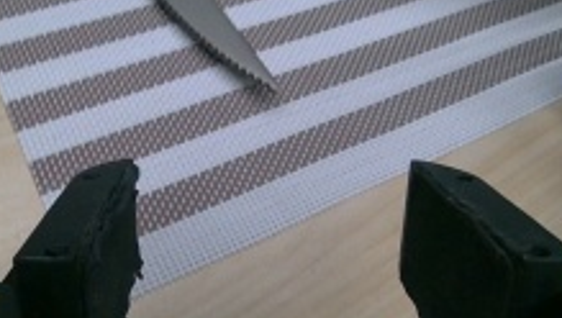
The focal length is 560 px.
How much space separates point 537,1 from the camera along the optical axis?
0.24m

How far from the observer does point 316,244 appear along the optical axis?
157 millimetres

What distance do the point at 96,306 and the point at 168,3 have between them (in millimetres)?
141

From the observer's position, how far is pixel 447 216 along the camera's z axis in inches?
3.49

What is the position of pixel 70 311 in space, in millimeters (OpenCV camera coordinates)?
(-27, 20, 69)

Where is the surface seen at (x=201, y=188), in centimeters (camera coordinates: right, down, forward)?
(-2.3, 0.9, 16.0)

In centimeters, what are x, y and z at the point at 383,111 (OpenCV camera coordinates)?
(3.3, -1.6, 18.9)

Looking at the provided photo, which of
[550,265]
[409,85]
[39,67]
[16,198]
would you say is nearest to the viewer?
[550,265]

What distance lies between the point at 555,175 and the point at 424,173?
111 mm

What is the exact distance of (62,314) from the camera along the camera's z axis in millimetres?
69

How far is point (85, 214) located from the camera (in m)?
0.08

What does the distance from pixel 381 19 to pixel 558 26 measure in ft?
0.24

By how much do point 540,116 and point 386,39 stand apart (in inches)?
2.33

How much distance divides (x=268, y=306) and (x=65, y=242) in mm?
82

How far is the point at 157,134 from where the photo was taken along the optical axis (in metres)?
0.17

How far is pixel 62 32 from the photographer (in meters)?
0.18

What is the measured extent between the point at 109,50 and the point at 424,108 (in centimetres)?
10.7

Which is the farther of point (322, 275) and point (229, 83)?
point (229, 83)

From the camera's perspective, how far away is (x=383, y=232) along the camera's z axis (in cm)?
16.4

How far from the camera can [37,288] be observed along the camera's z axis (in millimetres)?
68

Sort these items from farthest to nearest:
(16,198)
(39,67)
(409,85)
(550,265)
(409,85) → (39,67) → (16,198) → (550,265)

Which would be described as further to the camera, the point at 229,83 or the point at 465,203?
the point at 229,83

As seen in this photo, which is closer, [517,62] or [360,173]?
[360,173]
